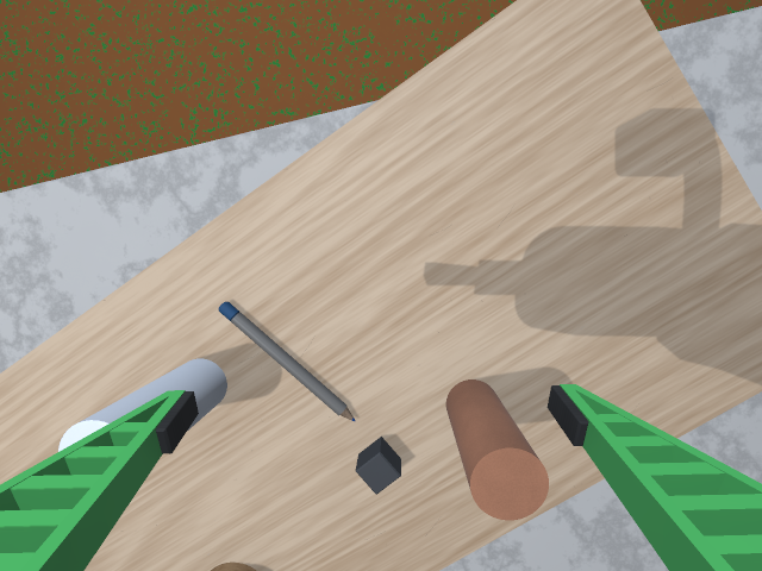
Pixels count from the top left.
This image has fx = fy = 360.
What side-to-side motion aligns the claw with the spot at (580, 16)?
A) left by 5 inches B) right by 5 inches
B
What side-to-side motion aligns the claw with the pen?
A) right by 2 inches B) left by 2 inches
B
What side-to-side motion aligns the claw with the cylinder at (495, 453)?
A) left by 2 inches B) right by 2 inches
B
